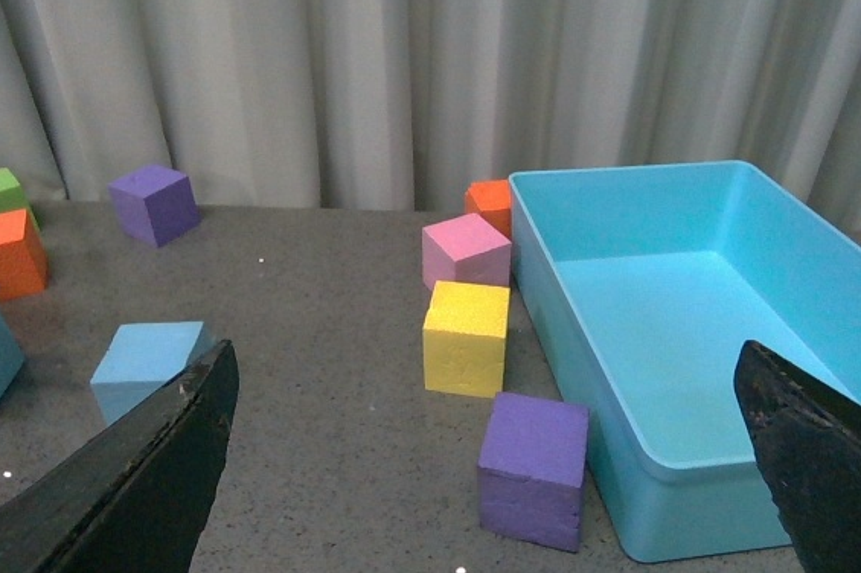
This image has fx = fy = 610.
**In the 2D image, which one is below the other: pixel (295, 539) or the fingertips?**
pixel (295, 539)

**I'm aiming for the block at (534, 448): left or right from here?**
right

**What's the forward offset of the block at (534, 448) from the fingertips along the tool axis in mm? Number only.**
158

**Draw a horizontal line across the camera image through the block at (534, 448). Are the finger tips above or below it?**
above

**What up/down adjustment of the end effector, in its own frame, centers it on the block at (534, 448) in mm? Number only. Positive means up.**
-216

